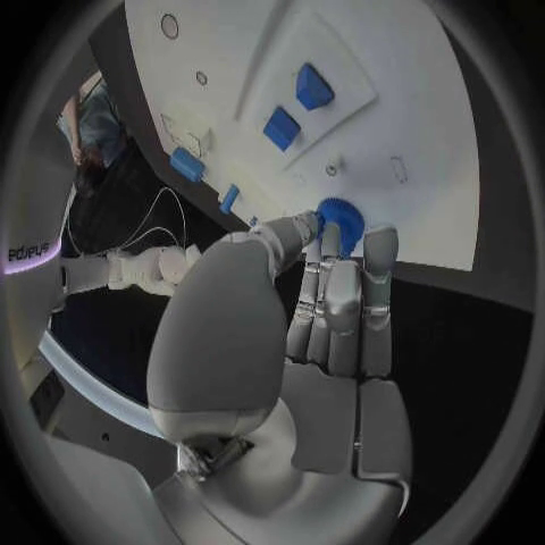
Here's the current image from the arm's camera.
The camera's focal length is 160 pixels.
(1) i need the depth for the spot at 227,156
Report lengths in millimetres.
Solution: ~188 millimetres
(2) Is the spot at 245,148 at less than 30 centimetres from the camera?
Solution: yes
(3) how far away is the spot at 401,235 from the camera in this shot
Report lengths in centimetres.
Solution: ~13.3 centimetres
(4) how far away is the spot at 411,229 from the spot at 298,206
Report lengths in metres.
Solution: ~0.145 metres
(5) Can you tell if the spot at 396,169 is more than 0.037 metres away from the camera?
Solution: yes
